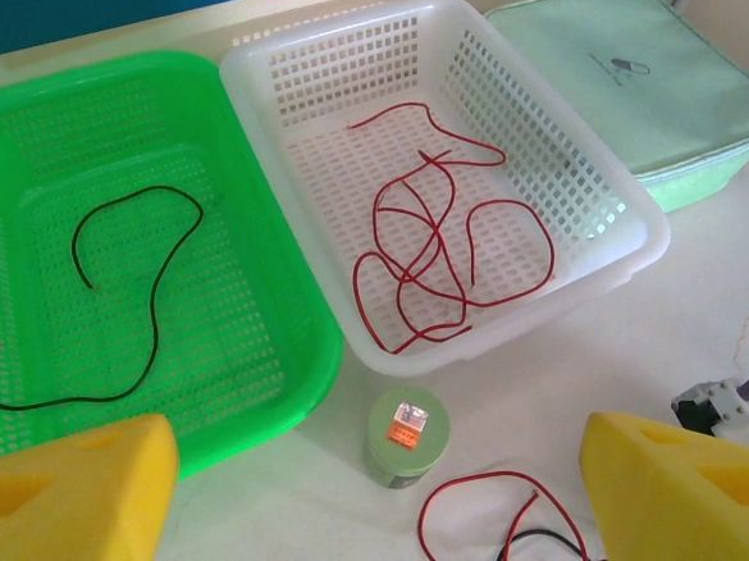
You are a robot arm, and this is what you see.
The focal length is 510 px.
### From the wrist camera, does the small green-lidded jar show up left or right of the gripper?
To line up with the small green-lidded jar, the gripper must shift right.

